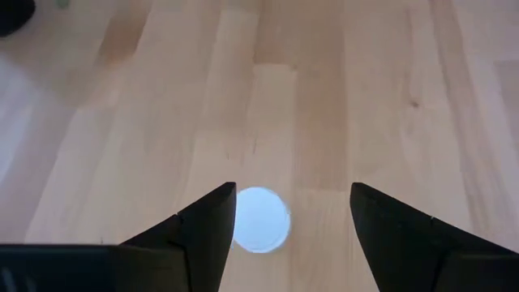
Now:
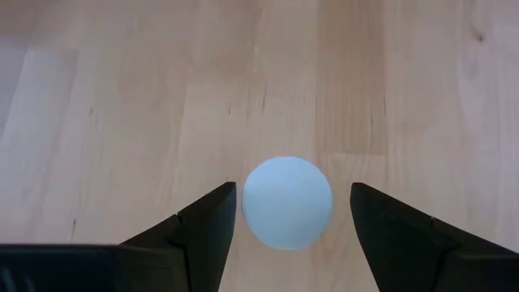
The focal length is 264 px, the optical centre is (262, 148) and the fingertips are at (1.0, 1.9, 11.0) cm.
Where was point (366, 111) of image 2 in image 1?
[331, 158]
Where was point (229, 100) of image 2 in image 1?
[227, 147]
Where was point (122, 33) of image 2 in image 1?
[149, 94]
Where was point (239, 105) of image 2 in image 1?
[235, 152]
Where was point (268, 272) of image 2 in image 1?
[254, 282]
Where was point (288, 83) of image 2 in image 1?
[273, 135]
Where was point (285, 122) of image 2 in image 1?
[270, 164]
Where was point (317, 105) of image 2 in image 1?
[294, 152]
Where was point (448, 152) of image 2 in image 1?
[395, 191]
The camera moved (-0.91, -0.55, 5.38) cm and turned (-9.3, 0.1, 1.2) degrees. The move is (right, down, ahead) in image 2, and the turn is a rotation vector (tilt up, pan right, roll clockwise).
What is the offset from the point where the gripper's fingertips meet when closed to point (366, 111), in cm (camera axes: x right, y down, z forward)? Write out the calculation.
In image 1: (331, 158)
Lens distortion: small
Without the rotation = (331, 158) rotated by (9.3, -0.1, -1.2) degrees = (331, 114)
Disparity in x = 331 - 366 = -35 px
Pixels from centre = 331 - 262 = 69 px
Depth = (focal length * move right - pixels from centre * move ahead) / disparity = (264 * (-0.91) - 69 * 5.38) / (-35) = (-240.24 - 371.22) / (-35) = -611.46 / (-35) = 17.5 cm
Right of the camera = (x - centre x) * depth / focal length = (366 - 262) * 17.5 / 264 = 6.9 cm
Down from the camera = (y - centre y) * depth / focal length = (111 - 148) * 17.5 / 264 = -2.5 cm
From the fingertips = (right, down, depth) - fingertips = (6.9, -2.5, 17.5) - (1.0, 1.9, 11.0) = (5.9, -4.4, 6.5) cm
Between the fingers? no
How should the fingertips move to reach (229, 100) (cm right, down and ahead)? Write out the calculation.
In image 1: (227, 147)
Lens distortion: small
Without the rotation = (227, 147) rotated by (9.3, -0.1, -1.2) degrees = (226, 104)
Disparity in y = 104 - 100 = 4 px, too small to triangulate
Depth by eye ≈ 18.3 cm
Right of the camera = (x - centre x) * depth / focal length = (229 - 262) * 18.3 / 264 = -2.3 cm
Down from the camera = (y - centre y) * depth / focal length = (100 - 148) * 18.3 / 264 = -3.3 cm
From the fingertips = (right, down, depth) - fingertips = (-2.3, -3.3, 18.3) - (1.0, 1.9, 11.0) = (-3.3, -5.2, 7.3) cm
Between the fingers? no
